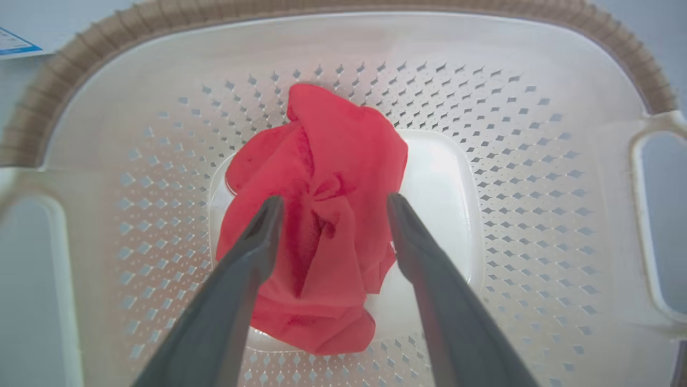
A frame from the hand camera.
| sensor-to-point at (501, 56) distance (cm) | 15.8 |
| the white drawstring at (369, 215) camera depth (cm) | no white drawstring in view |
| distance camera to the basket at (537, 162) (cm) | 20.8 |
